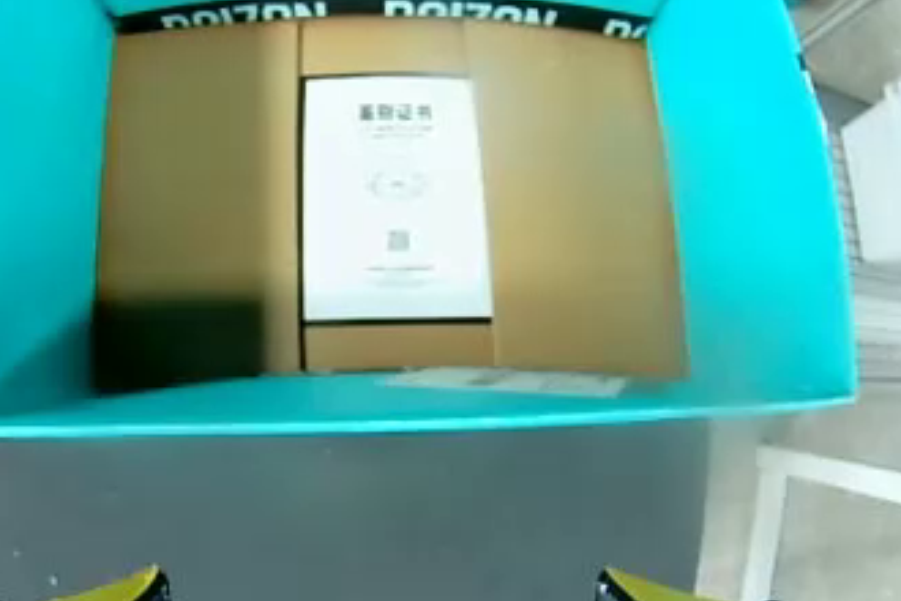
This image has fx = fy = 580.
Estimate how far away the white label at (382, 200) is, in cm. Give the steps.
Real span ~ 11.2 cm
Edge pixels: (301, 200), (481, 200)
Span in pixels = 481 - 301 = 180 px
Distance = focal length * real span / span in pixels = 580 * 11.2 / 180 = 36.1 cm
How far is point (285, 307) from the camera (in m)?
0.346
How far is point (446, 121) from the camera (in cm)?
34.5
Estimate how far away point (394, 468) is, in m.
0.350
